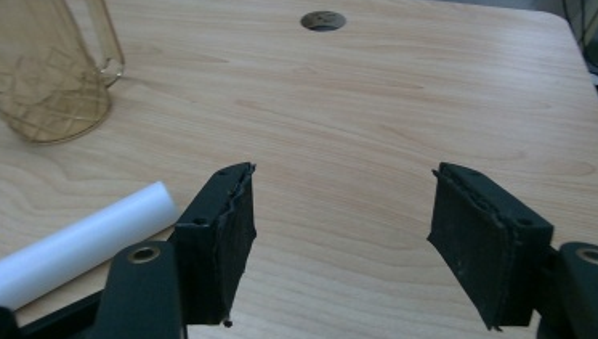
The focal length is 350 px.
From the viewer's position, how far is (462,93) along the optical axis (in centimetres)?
27.7

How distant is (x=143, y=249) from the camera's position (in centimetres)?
6.9

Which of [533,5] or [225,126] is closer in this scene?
[225,126]

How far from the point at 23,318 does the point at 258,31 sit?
301 millimetres

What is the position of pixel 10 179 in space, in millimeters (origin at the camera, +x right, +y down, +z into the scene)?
(-192, 6, 239)

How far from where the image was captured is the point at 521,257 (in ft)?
0.22

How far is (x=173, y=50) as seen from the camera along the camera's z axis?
0.34 meters

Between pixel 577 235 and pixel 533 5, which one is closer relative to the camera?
pixel 577 235

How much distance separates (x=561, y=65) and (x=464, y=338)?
27.3 centimetres

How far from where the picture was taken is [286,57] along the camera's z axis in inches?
12.86

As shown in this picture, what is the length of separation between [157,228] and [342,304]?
107 mm

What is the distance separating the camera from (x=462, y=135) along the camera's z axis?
0.24 metres

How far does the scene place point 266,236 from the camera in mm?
199

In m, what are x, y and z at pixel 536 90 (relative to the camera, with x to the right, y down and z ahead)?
(0.195, -0.064, 0.275)

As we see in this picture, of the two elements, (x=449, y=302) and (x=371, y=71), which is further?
(x=371, y=71)

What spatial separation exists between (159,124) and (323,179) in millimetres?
136

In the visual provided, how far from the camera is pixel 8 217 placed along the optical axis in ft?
0.71
